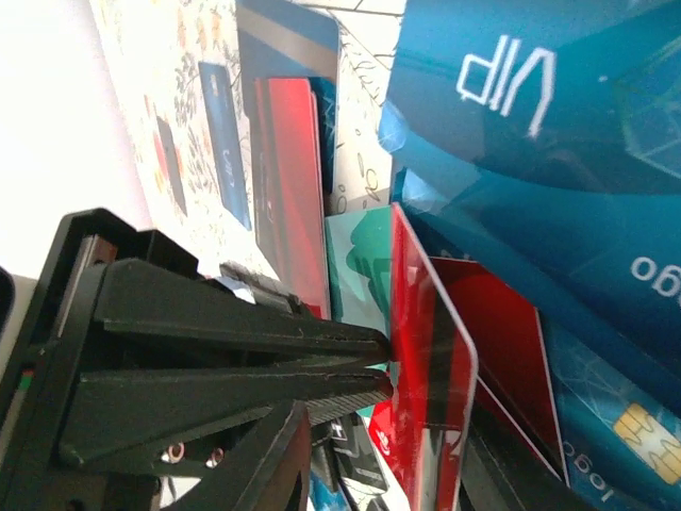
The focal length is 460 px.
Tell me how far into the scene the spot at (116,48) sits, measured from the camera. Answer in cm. 58.3cm.
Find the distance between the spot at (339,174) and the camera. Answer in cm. 14.7cm.
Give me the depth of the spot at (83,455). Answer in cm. 11.4cm.
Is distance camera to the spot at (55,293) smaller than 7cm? No.
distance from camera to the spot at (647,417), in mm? 68mm.
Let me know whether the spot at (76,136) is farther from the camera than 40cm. Yes.
